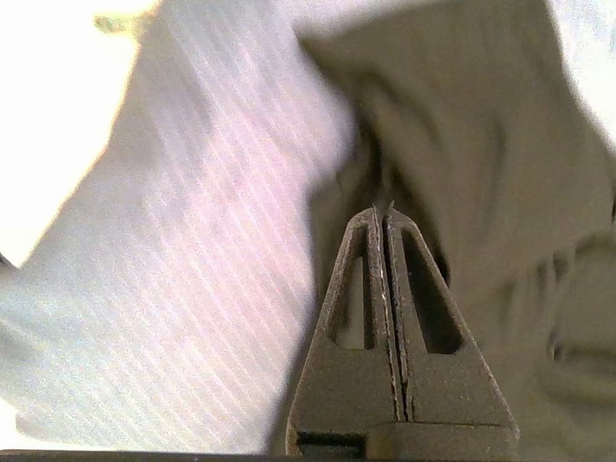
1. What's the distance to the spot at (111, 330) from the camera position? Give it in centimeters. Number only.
22.6
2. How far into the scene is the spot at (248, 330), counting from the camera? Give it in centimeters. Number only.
23.7
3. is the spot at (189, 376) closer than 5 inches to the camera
No.
